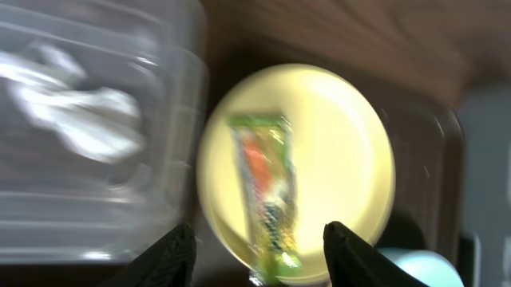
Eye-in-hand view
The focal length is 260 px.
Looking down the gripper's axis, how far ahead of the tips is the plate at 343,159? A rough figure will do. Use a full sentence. Along the tool axis, the plate at 343,159 sits beyond the tool tip by 15 cm.
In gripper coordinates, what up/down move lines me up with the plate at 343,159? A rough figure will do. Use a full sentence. For the arm to point straight at the plate at 343,159, its up/down shift in the end effector's frame is 6 cm down.
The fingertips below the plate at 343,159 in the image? Yes.
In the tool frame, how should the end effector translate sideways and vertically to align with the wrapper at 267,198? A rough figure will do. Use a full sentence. Aligning the claw with the wrapper at 267,198 in the gripper's frame takes 1 cm to the right and 7 cm down.
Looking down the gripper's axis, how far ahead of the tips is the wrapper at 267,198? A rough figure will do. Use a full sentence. Along the tool axis, the wrapper at 267,198 sits beyond the tool tip by 11 cm.
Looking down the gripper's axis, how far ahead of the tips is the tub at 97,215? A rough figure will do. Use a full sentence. Along the tool axis, the tub at 97,215 sits beyond the tool tip by 8 cm.
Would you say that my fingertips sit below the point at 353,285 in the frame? No.
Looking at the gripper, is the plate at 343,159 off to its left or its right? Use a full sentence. Measured against the claw, the plate at 343,159 lies right.
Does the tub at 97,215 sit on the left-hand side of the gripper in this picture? yes
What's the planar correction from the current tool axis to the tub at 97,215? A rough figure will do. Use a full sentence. In the gripper's own frame, pointing the fingers straight at the tub at 97,215 calls for a shift of 12 cm to the left and 6 cm down.
